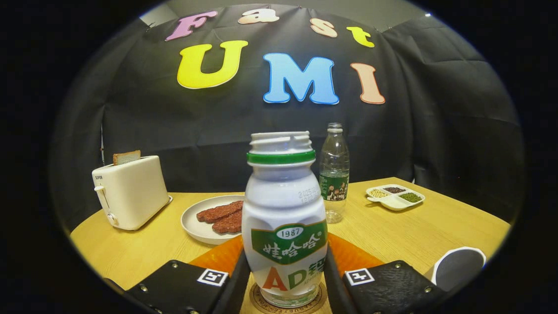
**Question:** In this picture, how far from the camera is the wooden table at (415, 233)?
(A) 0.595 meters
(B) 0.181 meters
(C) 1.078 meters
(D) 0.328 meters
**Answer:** B

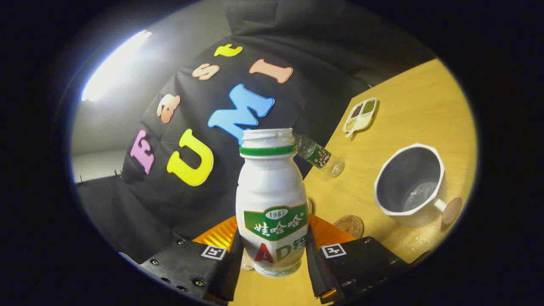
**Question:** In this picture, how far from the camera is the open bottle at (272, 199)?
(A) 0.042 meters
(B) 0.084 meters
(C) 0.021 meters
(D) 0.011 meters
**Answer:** B

